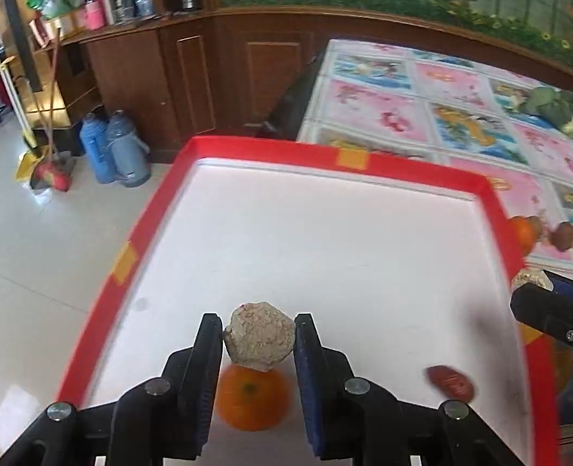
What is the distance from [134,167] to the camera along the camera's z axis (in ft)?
4.66

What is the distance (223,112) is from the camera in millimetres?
1487

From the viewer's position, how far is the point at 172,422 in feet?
0.22

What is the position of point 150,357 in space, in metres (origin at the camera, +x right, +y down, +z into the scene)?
(-0.072, 0.067, 0.160)

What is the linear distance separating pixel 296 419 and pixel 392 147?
0.911 feet

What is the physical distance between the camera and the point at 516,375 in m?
0.16

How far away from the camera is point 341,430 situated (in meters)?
0.07

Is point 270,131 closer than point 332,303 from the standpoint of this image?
No

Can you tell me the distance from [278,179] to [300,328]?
173 mm

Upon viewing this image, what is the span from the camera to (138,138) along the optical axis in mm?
1371

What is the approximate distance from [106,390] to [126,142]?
1.43 meters

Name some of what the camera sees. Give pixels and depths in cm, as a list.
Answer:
- red date [450, 380]: 14.8 cm
- red-rimmed tray [130, 248]: 18.3 cm

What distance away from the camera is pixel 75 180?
1549mm

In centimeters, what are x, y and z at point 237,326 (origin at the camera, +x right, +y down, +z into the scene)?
(-1.6, 3.2, 11.0)

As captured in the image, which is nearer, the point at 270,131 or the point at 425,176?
the point at 425,176

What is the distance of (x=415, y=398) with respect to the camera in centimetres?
15.2

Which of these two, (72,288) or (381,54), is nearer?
(381,54)

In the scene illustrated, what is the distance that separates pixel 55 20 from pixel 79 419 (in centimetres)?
182.2
